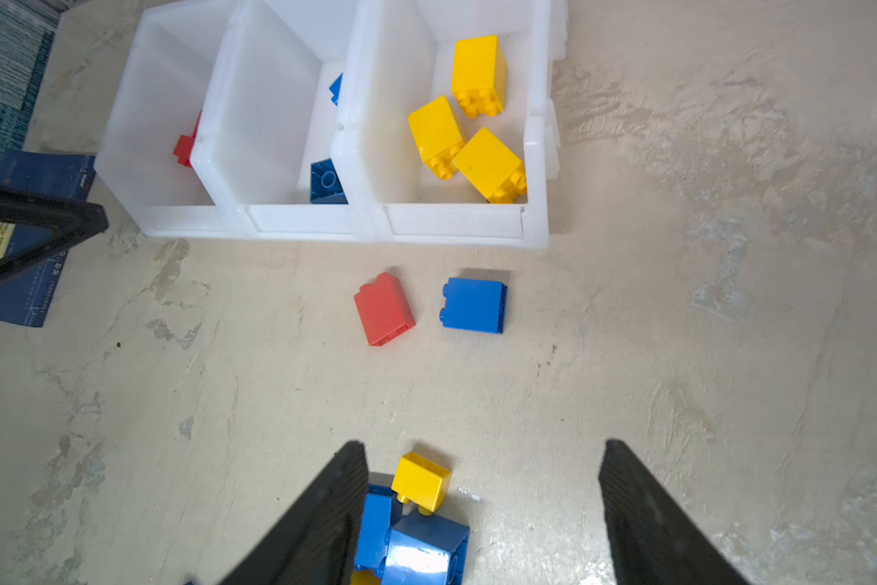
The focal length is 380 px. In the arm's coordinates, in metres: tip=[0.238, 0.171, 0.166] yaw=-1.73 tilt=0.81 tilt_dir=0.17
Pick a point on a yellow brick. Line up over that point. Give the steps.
Yellow brick: at (481, 70)
Going straight down, the gripper lands at: (559, 410)
Offset right in the image ≈ -0.036 m
Offset up in the image ≈ 0.210 m
Image right, in the arm's axes = (cos(yaw), sin(yaw)) = (cos(-1.73), sin(-1.73)) = (-0.159, -0.987)
Image up, in the arm's axes = (-sin(yaw), cos(yaw)) = (0.987, -0.159)
Move = offset right × image right + offset up × image up = -0.036 × (-0.159, -0.987) + 0.210 × (0.987, -0.159) = (0.213, 0.002) m
Target = tip + move = (0.238, 0.171) + (0.213, 0.002) = (0.451, 0.173) m
Distance to move = √(0.213² + 0.002²) = 0.213 m
Already lined up (within 0.02 m)? 0.213 ≥ 0.02, so no
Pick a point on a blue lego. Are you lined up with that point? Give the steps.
Blue lego: at (473, 311)
Going straight down, the gripper lands at: (559, 410)
Offset right in the image ≈ -0.050 m
Offset up in the image ≈ 0.058 m
Image right, in the arm's axes = (cos(yaw), sin(yaw)) = (cos(-1.73), sin(-1.73)) = (-0.159, -0.987)
Image up, in the arm's axes = (-sin(yaw), cos(yaw)) = (0.987, -0.159)
Move = offset right × image right + offset up × image up = -0.050 × (-0.159, -0.987) + 0.058 × (0.987, -0.159) = (0.065, 0.040) m
Target = tip + move = (0.238, 0.171) + (0.065, 0.040) = (0.303, 0.211) m
Distance to move = √(0.065² + 0.040²) = 0.076 m
Lined up (within 0.02 m)? 0.076 ≥ 0.02, so no
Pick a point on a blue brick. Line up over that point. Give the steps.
Blue brick: at (328, 192)
Going straight down, the gripper lands at: (559, 410)
Offset right in the image ≈ -0.172 m
Offset up in the image ≈ 0.151 m
Image right, in the arm's axes = (cos(yaw), sin(yaw)) = (cos(-1.73), sin(-1.73)) = (-0.159, -0.987)
Image up, in the arm's axes = (-sin(yaw), cos(yaw)) = (0.987, -0.159)
Move = offset right × image right + offset up × image up = -0.172 × (-0.159, -0.987) + 0.151 × (0.987, -0.159) = (0.176, 0.146) m
Target = tip + move = (0.238, 0.171) + (0.176, 0.146) = (0.414, 0.317) m
Distance to move = √(0.176² + 0.146²) = 0.229 m
Already lined up (within 0.02 m)? 0.229 ≥ 0.02, so no
